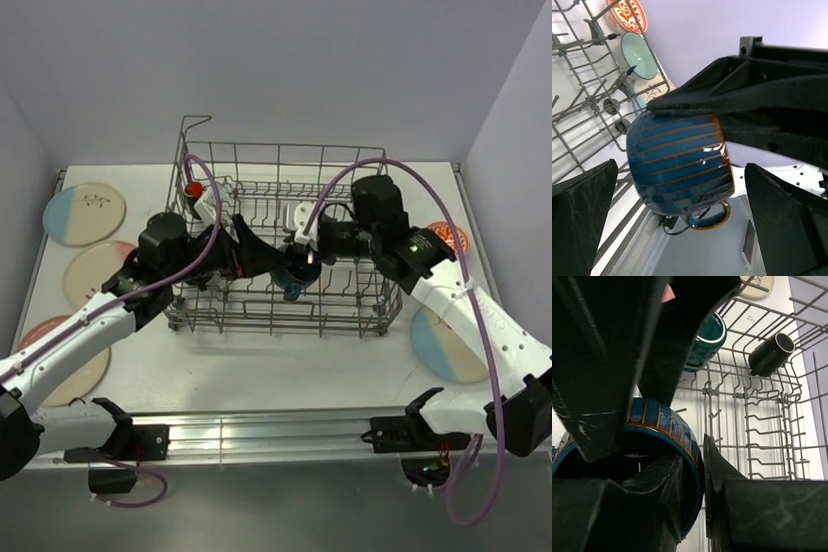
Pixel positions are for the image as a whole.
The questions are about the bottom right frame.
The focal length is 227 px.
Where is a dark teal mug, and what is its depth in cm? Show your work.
Location: (707, 333)
Endpoints: (697, 366), (721, 318)
Apparent size = sqrt((721 - 697)**2 + (366 - 318)**2) = 54 px
Actual size ~ 9.0 cm
Depth = focal length * actual size / apparent size = 227 * 9.0 / 54 = 37.8 cm
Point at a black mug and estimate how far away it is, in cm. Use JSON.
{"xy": [771, 353], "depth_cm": 44.6}
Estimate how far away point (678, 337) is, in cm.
16.5
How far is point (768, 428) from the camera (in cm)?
51.0
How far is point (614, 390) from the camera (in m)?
0.078
